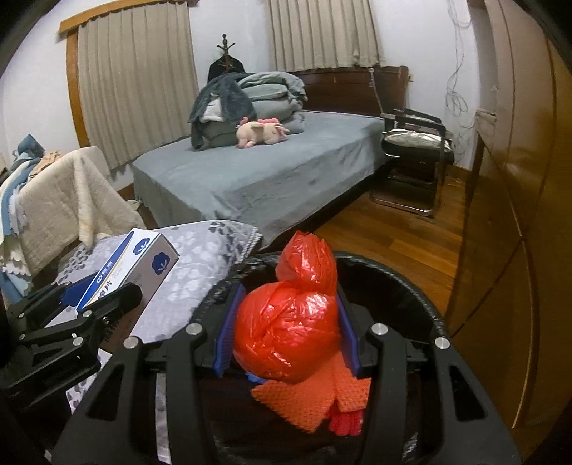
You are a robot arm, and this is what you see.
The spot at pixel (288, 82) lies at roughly 46.8 in from the camera.
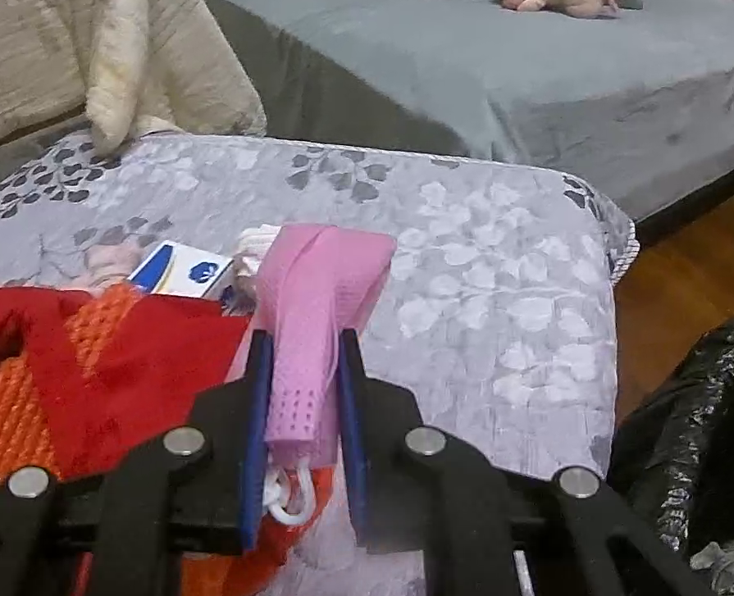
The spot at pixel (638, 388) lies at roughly 32.5 in from the camera.
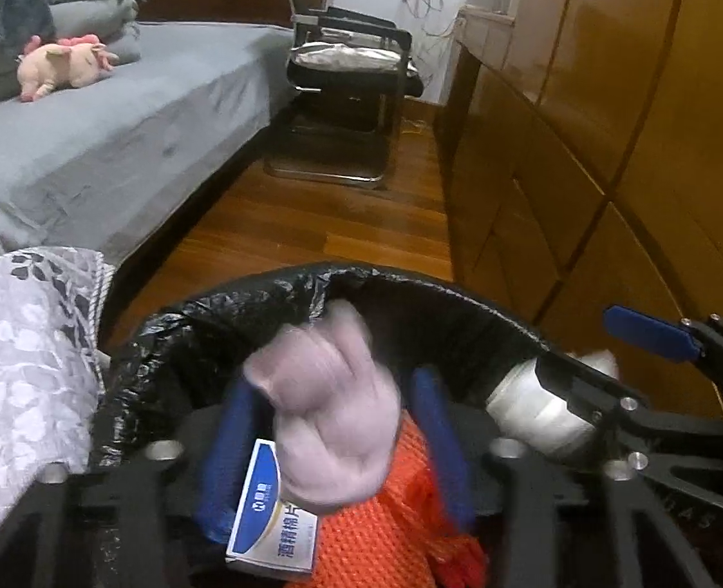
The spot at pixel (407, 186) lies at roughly 61.7 in from the camera.
